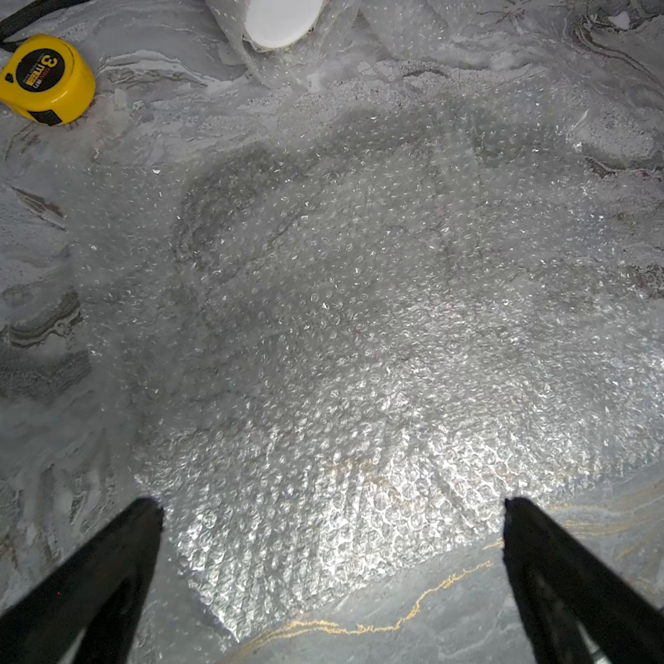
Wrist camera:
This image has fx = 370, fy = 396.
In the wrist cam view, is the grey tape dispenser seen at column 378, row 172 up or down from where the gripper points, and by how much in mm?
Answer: grey tape dispenser not found
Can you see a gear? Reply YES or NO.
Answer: NO
